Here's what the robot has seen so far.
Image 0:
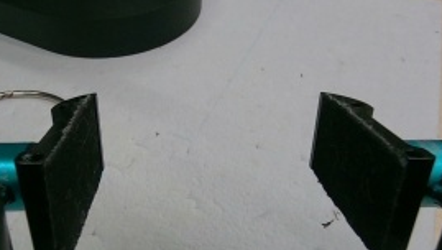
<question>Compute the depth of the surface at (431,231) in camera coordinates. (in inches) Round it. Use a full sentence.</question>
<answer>From where the picture was taken, the surface at (431,231) is about 7in away.</answer>
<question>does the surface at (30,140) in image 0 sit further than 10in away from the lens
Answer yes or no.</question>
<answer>no</answer>
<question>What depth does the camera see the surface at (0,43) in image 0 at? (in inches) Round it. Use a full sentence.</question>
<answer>The estimated depth of the surface at (0,43) in image 0 from the camera is 10in.</answer>
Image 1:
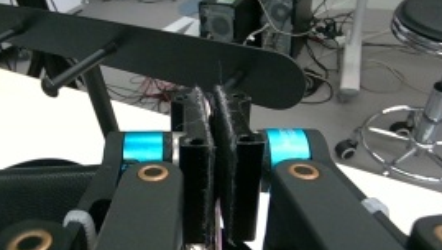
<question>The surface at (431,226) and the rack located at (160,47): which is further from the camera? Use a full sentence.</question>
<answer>For the surface at (431,226) versus the rack located at (160,47), the deeper object is the rack located at (160,47).</answer>
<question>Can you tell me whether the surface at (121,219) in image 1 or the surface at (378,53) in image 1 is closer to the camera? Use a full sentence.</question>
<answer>Out of the surface at (121,219) in image 1 and the surface at (378,53) in image 1, closest to the camera is the surface at (121,219) in image 1.</answer>
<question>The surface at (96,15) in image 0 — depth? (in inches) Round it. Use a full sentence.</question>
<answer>The camera is separated from the surface at (96,15) in image 0 by 11in.</answer>
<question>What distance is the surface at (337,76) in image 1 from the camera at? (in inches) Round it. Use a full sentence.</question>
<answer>The surface at (337,76) in image 1 appears at a camera distance of 65in.</answer>
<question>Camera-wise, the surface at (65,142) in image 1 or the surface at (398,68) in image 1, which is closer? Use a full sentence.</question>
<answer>Of the surface at (398,68) in image 1 and the surface at (65,142) in image 1, the one nearer the lens is the surface at (65,142) in image 1.</answer>
